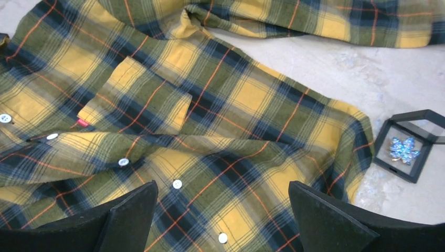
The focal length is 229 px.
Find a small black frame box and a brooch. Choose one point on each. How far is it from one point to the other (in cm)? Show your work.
Small black frame box: pixel (385, 163), depth ≈ 32.1 cm
Brooch: pixel (404, 151), depth ≈ 32.3 cm
Difference in the image plane ≈ 3.3 cm
Depth difference = 32.3 - 32.1 = 0.2 cm
Total distance = √(difference in the image plane² + depth difference²) = √(3.3² + 0.2²) = 3.3 cm
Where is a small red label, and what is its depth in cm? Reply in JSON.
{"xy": [83, 122], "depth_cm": 33.9}
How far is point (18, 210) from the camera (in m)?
0.330
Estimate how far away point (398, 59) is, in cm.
35.7
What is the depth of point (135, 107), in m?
0.351
